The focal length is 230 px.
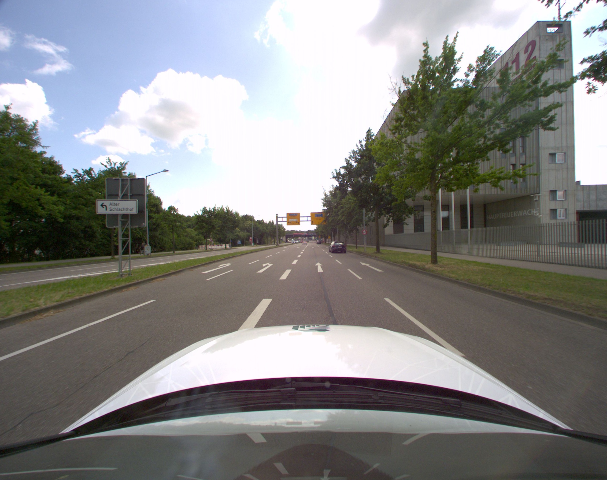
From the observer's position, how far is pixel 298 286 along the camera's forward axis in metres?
7.33

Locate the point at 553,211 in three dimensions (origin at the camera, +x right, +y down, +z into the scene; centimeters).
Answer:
(3383, -368, 3121)

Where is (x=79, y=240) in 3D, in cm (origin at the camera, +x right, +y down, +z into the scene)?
(-2456, 22, 2437)

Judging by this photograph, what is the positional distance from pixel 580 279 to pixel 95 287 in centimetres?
1584

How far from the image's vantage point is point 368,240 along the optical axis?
173 ft

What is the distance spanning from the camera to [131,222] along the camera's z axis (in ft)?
110

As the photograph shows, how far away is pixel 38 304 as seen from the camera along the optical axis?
483cm

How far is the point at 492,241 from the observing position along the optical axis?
1643 centimetres

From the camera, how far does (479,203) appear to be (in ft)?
132

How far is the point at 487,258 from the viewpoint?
15.9 m

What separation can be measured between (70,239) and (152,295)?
3143cm

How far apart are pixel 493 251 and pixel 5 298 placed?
76.8ft

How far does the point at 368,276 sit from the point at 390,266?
429 centimetres

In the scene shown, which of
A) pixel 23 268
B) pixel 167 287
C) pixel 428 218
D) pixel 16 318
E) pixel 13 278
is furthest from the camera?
pixel 428 218

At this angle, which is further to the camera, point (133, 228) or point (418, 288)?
point (133, 228)

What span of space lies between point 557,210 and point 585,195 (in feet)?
12.9

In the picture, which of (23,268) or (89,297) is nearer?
(89,297)

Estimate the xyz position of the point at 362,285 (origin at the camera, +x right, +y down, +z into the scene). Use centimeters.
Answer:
(181, 153, 754)

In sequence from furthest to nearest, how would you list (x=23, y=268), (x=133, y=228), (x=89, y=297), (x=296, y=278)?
(x=133, y=228) > (x=23, y=268) > (x=296, y=278) > (x=89, y=297)

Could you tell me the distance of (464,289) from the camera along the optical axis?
6866 mm

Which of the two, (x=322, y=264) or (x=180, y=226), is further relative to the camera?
(x=180, y=226)

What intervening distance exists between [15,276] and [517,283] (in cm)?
2109

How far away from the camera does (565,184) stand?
30.7 meters
